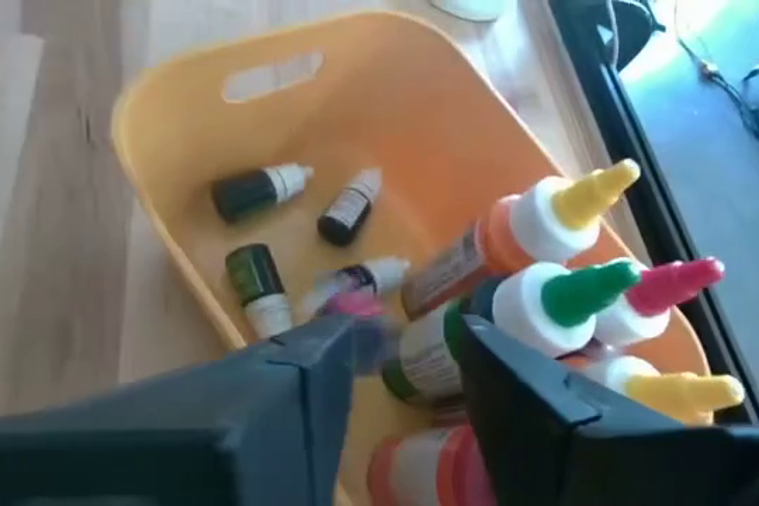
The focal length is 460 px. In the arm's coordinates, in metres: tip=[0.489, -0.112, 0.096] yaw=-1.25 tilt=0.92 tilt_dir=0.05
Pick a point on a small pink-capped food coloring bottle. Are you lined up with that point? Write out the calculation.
Small pink-capped food coloring bottle: pixel (349, 301)
Where the gripper would land, going straight down: (315, 407)
Error right in the image ~ 0.008 m
Error up in the image ~ 0.042 m
Image right, in the arm's axes = (cos(yaw), sin(yaw)) = (cos(-1.25), sin(-1.25)) = (0.315, -0.949)
Image up, in the arm's axes = (-sin(yaw), cos(yaw)) = (0.949, 0.315)
Move = error right * image right + error up * image up = 0.008 * (0.315, -0.949) + 0.042 * (0.949, 0.315) = (0.042, 0.006) m
Target = tip + move = (0.489, -0.112) + (0.042, 0.006) = (0.531, -0.106) m
Distance to move = sqrt(0.042**2 + 0.006**2) = 0.042 m
Lined up (within 0.02 m)? 0.042 >= 0.02, so no
